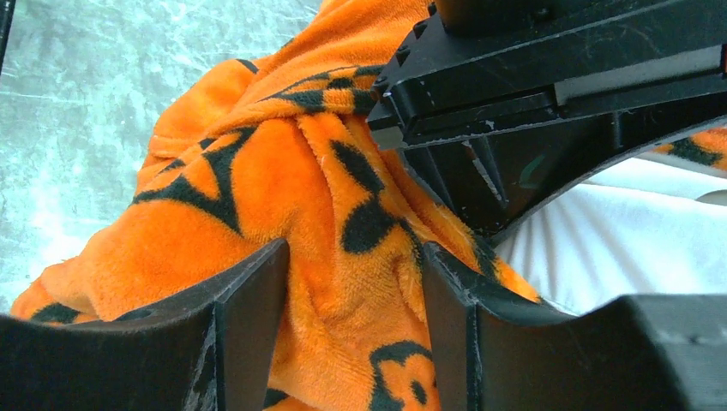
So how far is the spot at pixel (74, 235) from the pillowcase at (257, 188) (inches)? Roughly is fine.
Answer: 8 inches
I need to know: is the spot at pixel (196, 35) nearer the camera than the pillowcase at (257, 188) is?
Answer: no
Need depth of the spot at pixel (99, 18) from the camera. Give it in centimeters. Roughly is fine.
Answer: 33 centimeters
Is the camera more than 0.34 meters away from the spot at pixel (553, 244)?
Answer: no
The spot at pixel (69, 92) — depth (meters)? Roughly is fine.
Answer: 0.29 meters
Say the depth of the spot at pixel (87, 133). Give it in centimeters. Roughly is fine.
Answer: 29 centimeters
